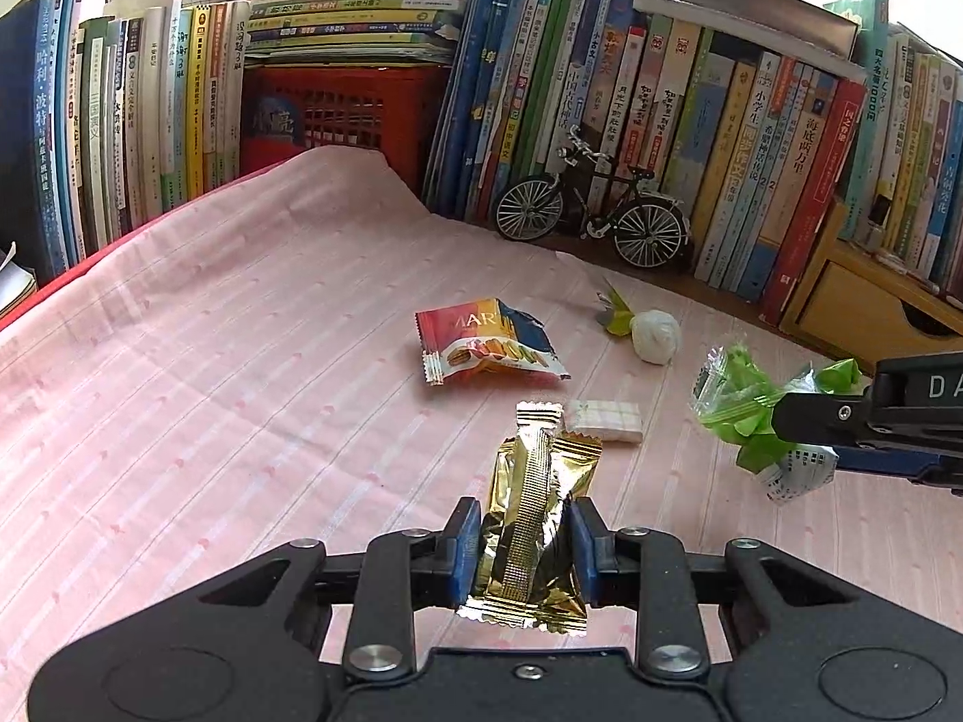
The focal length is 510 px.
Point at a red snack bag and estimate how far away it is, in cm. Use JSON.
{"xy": [488, 342], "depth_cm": 27.7}
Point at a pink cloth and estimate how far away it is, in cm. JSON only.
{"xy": [191, 400], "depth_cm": 23.8}
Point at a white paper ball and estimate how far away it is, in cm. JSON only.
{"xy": [655, 336], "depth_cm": 32.9}
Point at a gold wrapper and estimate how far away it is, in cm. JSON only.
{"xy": [532, 537], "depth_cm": 12.9}
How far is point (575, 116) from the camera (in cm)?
40.5
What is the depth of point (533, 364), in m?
0.287
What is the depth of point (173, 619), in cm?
5.7
